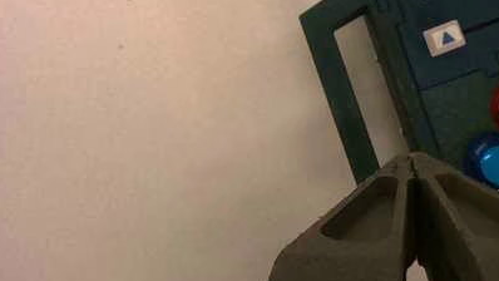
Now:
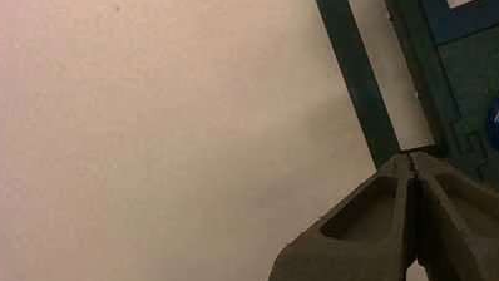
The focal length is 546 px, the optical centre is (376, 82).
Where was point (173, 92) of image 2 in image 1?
[171, 125]
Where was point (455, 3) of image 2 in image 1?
[436, 52]
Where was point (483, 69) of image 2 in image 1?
[462, 112]
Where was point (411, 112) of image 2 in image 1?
[396, 146]
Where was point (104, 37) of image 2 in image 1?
[106, 73]
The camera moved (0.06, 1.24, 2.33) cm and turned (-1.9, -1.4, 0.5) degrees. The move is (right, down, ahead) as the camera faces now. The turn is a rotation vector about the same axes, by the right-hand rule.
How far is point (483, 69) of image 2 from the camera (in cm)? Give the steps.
In image 1: (462, 112)
Lens distortion: small
Corrected for the turn = (462, 112) rotated by (1.9, 1.4, -0.5) degrees = (476, 93)
Disparity in y = 93 - 69 = 24 px
Pixels from centre = 93 - 82 = 11 px
Depth = (focal length · move down - pixels from centre · move ahead) / disparity = (546 · 1.24 - 11 · 2.33) / 24 = (677.04 - 25.63) / 24 = 651.41 / 24 = 27.1 cm
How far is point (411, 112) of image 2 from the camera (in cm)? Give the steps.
In image 1: (396, 146)
Lens distortion: small
Corrected for the turn = (396, 146) rotated by (1.9, 1.4, -0.5) degrees = (410, 128)
Disparity in y = 128 - 112 = 16 px
Pixels from centre = 128 - 82 = 46 px
Depth = (focal length · move down - pixels from centre · move ahead) / disparity = (546 · 1.24 - 46 · 2.33) / 16 = (677.04 - 107.18) / 16 = 569.86 / 16 = 35.6 cm
